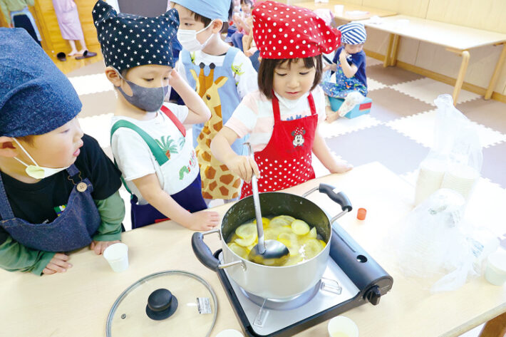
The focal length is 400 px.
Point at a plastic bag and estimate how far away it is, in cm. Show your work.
Position in the image: (441, 243)
Edges: (401, 220), (482, 266)
Apparent size = sqrt((482 - 401)^2 + (266 - 220)^2) = 93 px
Actual size: about 19.8 cm
Distance = focal length * actual size / apparent size = 400 * 19.8 / 93 = 85.2 cm
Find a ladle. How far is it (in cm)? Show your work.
Position in the image: (264, 246)
Edges: (246, 142), (271, 265)
Apparent size = sqrt((271 - 246)^2 + (265 - 142)^2) = 126 px
Actual size: about 23.5 cm
Distance = focal length * actual size / apparent size = 400 * 23.5 / 126 = 74.6 cm
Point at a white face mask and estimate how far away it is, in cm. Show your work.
Position in the image: (36, 168)
Edges: (13, 138), (55, 174)
Apparent size = sqrt((55 - 13)^2 + (174 - 138)^2) = 55 px
Actual size: about 11.0 cm
Distance = focal length * actual size / apparent size = 400 * 11.0 / 55 = 80.0 cm
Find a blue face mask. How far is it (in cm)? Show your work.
Position in the image: (145, 96)
Edges: (117, 89), (163, 100)
Apparent size = sqrt((163 - 117)^2 + (100 - 89)^2) = 47 px
Actual size: about 11.7 cm
Distance = focal length * actual size / apparent size = 400 * 11.7 / 47 = 99.6 cm
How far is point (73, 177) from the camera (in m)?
0.880
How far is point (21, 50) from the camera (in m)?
0.712
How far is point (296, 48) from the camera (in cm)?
99.3
